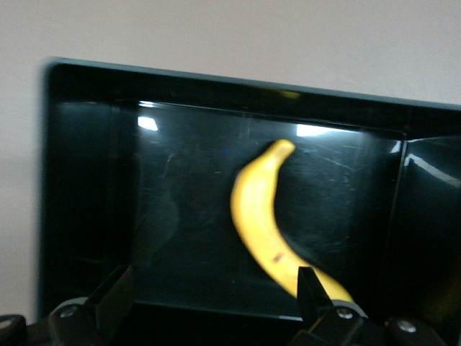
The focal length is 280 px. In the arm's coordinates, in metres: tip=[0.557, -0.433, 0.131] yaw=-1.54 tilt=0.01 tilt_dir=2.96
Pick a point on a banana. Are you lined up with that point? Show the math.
Banana: pixel (253, 191)
Going straight down, the gripper lands at: (223, 223)
Error right in the picture ≈ 0.030 m
Error up in the picture ≈ 0.038 m
Picture right, in the arm's axes = (cos(yaw), sin(yaw)) = (cos(-1.54), sin(-1.54)) = (0.031, -1.000)
Picture up, in the arm's axes = (-sin(yaw), cos(yaw)) = (1.000, 0.031)
Move = error right · picture right + error up · picture up = 0.030 · (0.031, -1.000) + 0.038 · (1.000, 0.031) = (0.039, -0.029) m
Goal = tip + move = (0.557, -0.433) + (0.039, -0.029) = (0.596, -0.462) m
Length of the move = √(0.039² + (-0.029)²) = 0.049 m
Lined up (within 0.02 m)? 0.049 ≥ 0.02, so no
